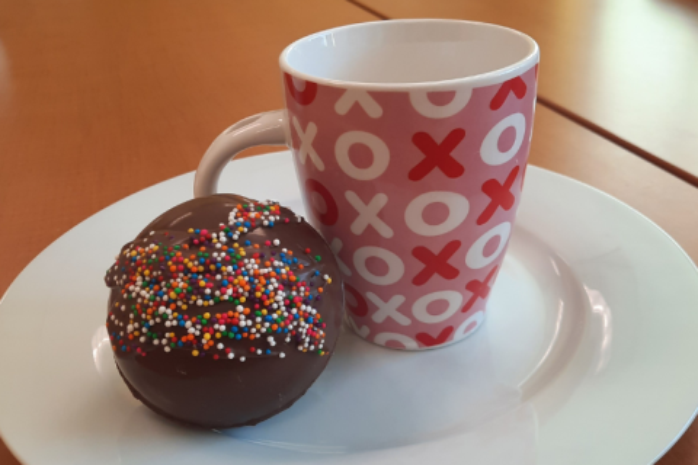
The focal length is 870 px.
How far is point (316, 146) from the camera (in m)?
0.286
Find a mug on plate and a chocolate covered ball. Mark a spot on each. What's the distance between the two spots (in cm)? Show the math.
Mug on plate: pixel (404, 164), depth ≈ 27.3 cm
Chocolate covered ball: pixel (224, 311), depth ≈ 26.6 cm
Gap in the image plane ≈ 7.2 cm
Depth gap = 27.3 - 26.6 = 0.7 cm
Distance = sqrt(gap in the image plane^2 + depth gap^2) = sqrt(7.2^2 + 0.7^2) = 7.2 cm
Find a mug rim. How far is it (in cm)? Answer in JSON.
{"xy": [419, 86], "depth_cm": 26.0}
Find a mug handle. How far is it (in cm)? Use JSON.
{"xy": [236, 144], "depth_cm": 31.9}
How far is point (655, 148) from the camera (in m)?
0.410
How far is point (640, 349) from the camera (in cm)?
27.8
